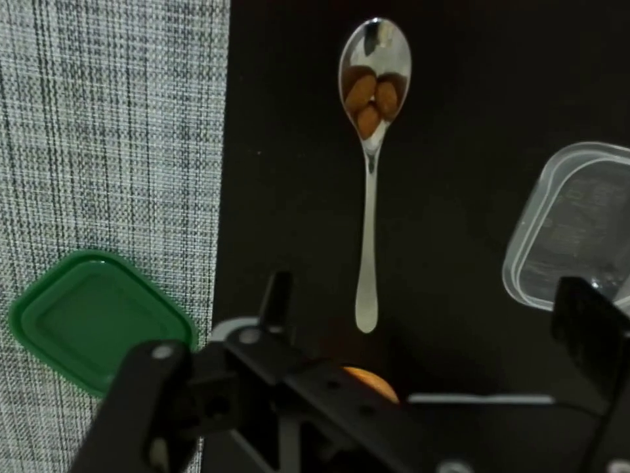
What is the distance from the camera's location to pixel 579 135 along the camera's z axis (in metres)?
0.242

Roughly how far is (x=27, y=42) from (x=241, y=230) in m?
0.130

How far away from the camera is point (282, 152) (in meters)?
0.246

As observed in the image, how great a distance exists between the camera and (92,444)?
83 millimetres

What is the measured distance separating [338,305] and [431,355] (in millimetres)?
71

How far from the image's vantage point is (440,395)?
31.9 centimetres

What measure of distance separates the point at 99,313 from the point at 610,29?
0.999 feet

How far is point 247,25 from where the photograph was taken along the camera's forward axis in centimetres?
22.0

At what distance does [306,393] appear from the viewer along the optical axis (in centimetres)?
8.8

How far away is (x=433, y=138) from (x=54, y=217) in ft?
0.669

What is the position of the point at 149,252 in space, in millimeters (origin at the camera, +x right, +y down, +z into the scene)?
(-92, 9, 272)

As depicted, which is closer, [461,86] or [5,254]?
[461,86]

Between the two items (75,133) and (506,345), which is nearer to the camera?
(75,133)

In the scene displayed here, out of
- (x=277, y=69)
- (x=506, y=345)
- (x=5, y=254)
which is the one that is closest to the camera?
(x=277, y=69)

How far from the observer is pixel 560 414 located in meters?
0.092

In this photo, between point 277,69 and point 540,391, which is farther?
point 540,391

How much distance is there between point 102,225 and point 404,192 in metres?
0.164

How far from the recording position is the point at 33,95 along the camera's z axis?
9.24 inches

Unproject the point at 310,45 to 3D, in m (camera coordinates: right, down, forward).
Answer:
(-0.002, -0.088, 0.223)

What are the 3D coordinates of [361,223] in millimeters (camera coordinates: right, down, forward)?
(25, -7, 264)

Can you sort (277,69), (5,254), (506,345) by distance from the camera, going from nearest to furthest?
(277,69) → (5,254) → (506,345)

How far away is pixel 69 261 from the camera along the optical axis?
10.49 inches

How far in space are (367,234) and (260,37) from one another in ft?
0.372
